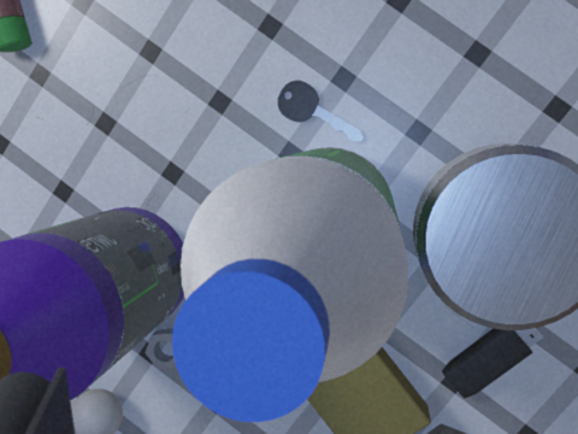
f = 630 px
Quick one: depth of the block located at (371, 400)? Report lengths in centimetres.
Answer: approximately 31.8 cm
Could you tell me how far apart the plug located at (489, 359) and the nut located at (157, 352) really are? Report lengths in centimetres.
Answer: approximately 17.6 cm
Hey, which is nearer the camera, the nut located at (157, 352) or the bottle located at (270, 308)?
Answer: the bottle
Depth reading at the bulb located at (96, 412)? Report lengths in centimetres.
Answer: approximately 33.6 cm
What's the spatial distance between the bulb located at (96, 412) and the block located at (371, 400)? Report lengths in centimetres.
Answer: approximately 14.7 cm
